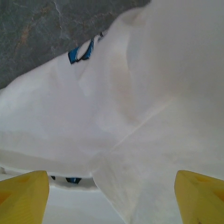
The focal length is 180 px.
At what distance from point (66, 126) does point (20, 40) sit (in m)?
0.128

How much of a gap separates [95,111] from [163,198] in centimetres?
10.6

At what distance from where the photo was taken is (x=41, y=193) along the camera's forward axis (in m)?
0.086

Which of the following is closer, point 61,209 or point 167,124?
point 167,124

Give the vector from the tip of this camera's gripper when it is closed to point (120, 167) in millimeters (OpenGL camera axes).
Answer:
(8, -22, -93)

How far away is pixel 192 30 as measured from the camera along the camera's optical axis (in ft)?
0.456

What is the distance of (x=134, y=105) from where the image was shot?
0.170 meters

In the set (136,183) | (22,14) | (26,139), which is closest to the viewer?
(136,183)

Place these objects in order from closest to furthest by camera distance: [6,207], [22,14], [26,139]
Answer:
[6,207] → [22,14] → [26,139]

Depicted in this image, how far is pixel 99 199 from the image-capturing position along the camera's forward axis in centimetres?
20.6

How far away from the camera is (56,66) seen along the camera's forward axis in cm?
20.6

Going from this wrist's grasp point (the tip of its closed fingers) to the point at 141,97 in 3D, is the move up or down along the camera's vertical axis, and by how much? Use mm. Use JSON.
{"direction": "up", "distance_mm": 47}

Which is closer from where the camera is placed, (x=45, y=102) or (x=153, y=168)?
(x=153, y=168)

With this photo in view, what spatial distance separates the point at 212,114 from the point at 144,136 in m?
0.059

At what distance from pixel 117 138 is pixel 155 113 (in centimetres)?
4.7

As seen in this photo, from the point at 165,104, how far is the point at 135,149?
0.171 feet

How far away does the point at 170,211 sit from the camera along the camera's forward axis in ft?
0.551

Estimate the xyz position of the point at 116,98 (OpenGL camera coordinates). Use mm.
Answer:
(5, 13, -177)

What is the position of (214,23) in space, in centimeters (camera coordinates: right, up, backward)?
(7.4, 6.5, -13.1)

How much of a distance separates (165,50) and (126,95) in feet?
0.168

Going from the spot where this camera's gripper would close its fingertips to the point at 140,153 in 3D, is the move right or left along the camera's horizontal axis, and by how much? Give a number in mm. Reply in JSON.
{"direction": "right", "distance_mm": 27}

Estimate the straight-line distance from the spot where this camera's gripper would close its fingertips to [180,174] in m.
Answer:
0.034

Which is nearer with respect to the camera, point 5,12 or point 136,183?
point 136,183

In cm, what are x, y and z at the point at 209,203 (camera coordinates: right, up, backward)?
(3.4, -3.2, -6.4)

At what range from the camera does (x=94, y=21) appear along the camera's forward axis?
0.177 meters

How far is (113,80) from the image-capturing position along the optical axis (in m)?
0.174
